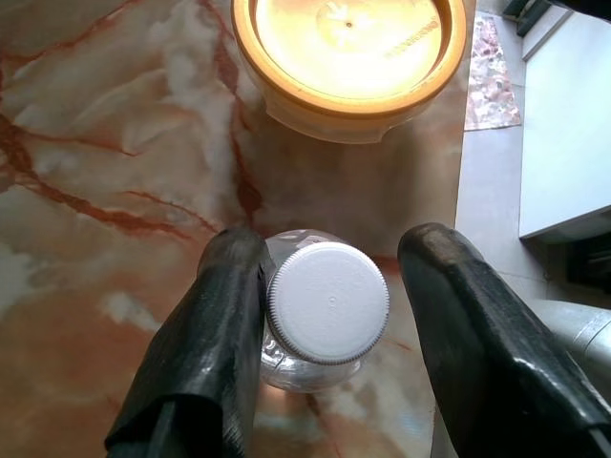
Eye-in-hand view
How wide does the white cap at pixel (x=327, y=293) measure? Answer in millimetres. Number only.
28
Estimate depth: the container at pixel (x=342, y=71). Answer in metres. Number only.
0.206
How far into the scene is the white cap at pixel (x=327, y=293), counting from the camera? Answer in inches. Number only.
3.5
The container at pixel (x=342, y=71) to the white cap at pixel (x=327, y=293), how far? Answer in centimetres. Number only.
15.5
